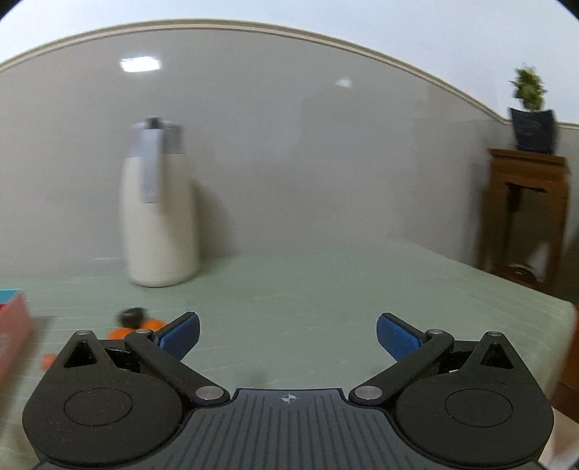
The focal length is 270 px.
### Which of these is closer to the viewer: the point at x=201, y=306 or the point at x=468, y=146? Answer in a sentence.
Of the point at x=201, y=306 and the point at x=468, y=146, the one in front from the camera's view is the point at x=201, y=306.

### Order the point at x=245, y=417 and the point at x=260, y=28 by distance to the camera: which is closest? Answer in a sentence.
The nearer to the camera, of the point at x=245, y=417 and the point at x=260, y=28, is the point at x=245, y=417.

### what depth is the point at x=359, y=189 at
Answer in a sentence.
The z-distance from the camera to the point at x=359, y=189 is 26.0 in.

